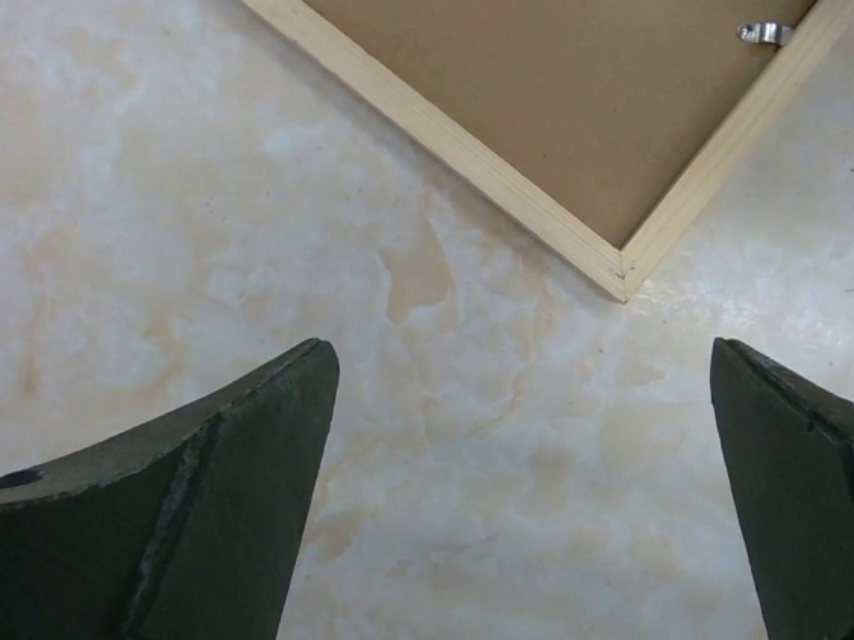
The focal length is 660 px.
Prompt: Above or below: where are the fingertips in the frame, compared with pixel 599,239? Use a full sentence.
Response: The fingertips appear below pixel 599,239 in the frame.

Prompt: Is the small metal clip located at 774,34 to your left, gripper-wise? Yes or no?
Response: No

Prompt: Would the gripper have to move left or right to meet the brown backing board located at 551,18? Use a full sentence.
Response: From the hand's current position, the brown backing board located at 551,18 is to the right.

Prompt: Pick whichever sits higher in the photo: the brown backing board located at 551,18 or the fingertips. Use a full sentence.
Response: In the photo, the brown backing board located at 551,18 appears higher than the fingertips.

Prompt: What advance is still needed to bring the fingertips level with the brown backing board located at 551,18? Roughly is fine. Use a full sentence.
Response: Along where the gripper points, the separation between its tips and the brown backing board located at 551,18 is 17 cm.

